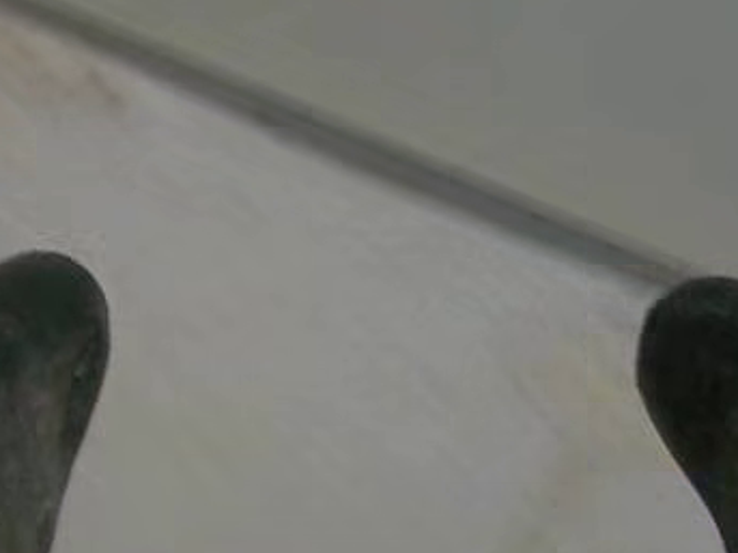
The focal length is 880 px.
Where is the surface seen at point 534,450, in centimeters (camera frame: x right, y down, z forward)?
(5.7, 6.1, 31.0)

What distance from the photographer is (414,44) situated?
263 millimetres

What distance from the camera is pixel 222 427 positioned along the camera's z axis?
1.050 feet

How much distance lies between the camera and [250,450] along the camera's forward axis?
1.058ft

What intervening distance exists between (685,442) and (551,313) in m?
0.20

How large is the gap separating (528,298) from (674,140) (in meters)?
0.07

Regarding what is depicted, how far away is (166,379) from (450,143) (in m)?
0.13

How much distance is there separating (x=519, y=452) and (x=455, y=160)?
0.352 feet

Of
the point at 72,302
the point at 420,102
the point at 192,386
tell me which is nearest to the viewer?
the point at 72,302

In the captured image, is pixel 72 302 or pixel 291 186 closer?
pixel 72 302

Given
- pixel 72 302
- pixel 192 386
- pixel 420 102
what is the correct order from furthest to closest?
pixel 192 386 > pixel 420 102 > pixel 72 302

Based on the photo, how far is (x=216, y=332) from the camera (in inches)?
12.08

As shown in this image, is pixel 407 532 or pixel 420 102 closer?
pixel 420 102

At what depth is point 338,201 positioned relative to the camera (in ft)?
0.94

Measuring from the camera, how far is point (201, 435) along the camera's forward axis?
0.32m

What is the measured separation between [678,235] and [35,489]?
23.7 cm

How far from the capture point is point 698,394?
9.5 centimetres

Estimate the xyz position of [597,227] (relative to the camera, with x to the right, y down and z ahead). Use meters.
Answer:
(0.071, -0.015, 0.279)

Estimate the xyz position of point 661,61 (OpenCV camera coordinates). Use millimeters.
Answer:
(85, -63, 258)

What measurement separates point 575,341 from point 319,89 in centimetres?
11.8

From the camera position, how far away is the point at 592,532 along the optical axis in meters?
0.32

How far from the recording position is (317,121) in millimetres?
275
